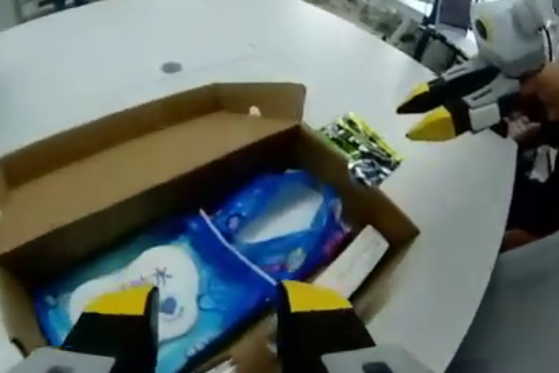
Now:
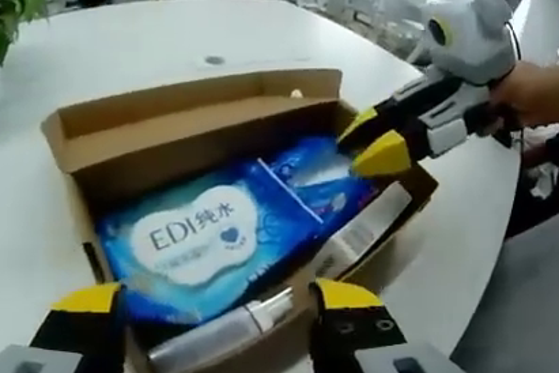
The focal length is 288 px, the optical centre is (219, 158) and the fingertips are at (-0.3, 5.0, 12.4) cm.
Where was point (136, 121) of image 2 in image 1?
[83, 159]
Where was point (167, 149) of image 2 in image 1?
[98, 216]
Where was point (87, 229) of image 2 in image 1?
[18, 315]
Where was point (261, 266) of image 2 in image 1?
[202, 340]
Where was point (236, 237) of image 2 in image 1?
[174, 308]
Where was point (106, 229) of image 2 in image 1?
[45, 299]
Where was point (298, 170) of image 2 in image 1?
[247, 222]
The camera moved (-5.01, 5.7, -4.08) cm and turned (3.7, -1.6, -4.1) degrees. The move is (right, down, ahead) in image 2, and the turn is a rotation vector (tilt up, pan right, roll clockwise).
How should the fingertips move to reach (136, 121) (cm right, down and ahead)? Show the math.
Match in image 1: (83, 159)
Lens distortion: too large to triangulate
Estimated depth ≈ 35.2 cm
Right of the camera ≈ -10.4 cm
Down from the camera ≈ -4.6 cm
Offset = (right, down, depth) - fingertips = (-10.4, -4.6, 35.2) - (-0.3, 5.0, 12.4) = (-10.1, -9.6, 22.8) cm
Between the fingers? no
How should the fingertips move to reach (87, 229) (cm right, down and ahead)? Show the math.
Match in image 1: (18, 315)
Lens distortion: too large to triangulate
Estimated depth ≈ 16.3 cm
Right of the camera ≈ -8.2 cm
Down from the camera ≈ 4.4 cm
Offset = (right, down, depth) - fingertips = (-8.2, 4.4, 16.3) - (-0.3, 5.0, 12.4) = (-7.9, -0.6, 3.9) cm
Between the fingers? no
